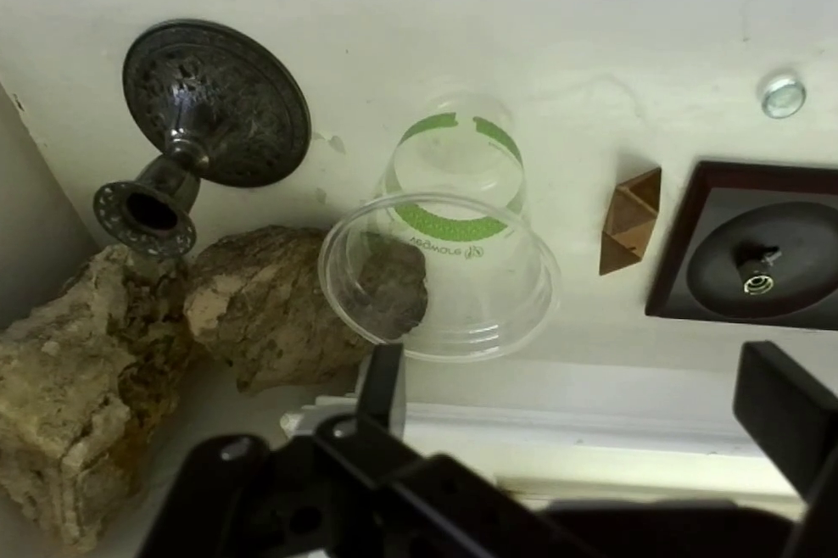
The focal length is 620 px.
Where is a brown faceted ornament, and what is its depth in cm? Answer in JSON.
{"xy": [631, 220], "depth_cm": 32.4}
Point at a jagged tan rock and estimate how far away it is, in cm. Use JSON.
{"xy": [71, 390], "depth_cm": 31.1}
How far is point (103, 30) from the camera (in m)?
0.29
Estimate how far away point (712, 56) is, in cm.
27.4
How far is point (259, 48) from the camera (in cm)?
28.8
